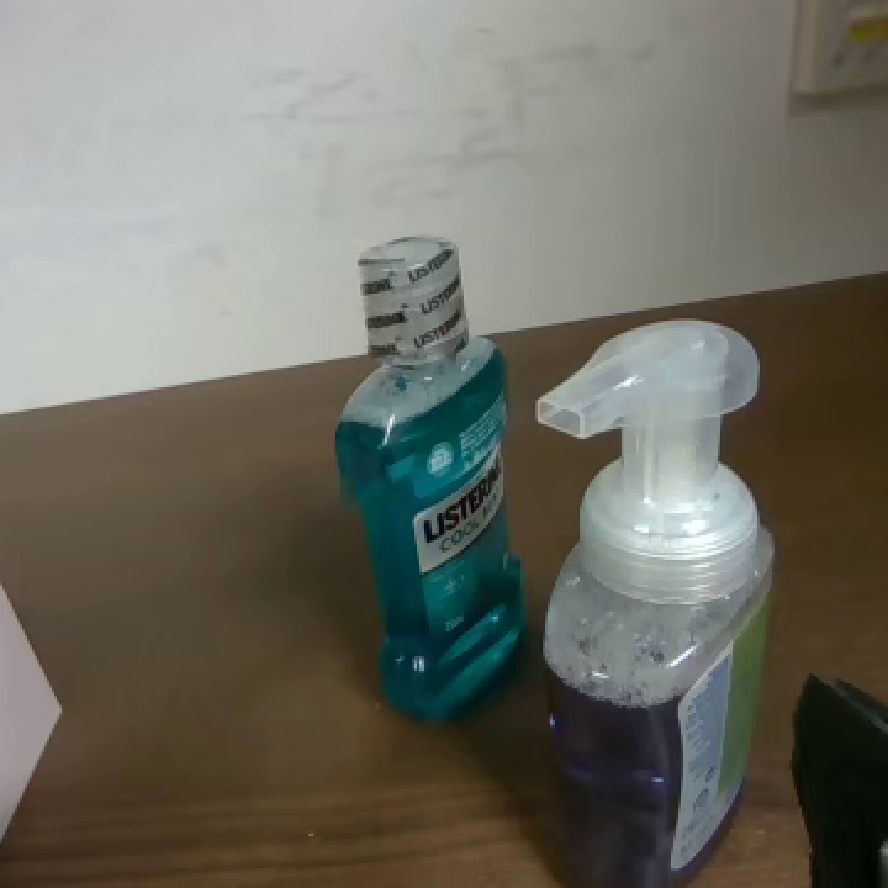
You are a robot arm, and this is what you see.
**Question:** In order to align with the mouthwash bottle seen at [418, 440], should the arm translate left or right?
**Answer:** right

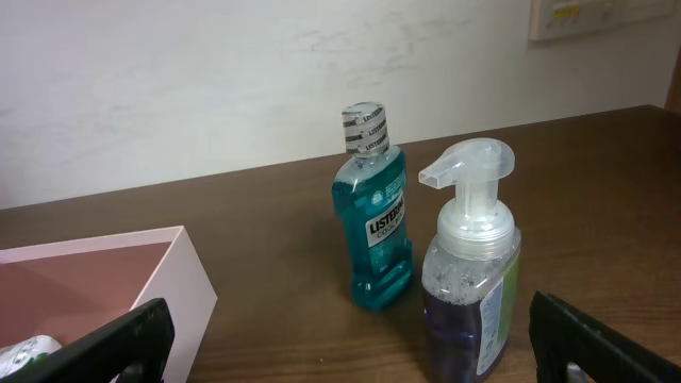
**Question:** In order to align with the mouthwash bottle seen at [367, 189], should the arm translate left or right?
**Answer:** right

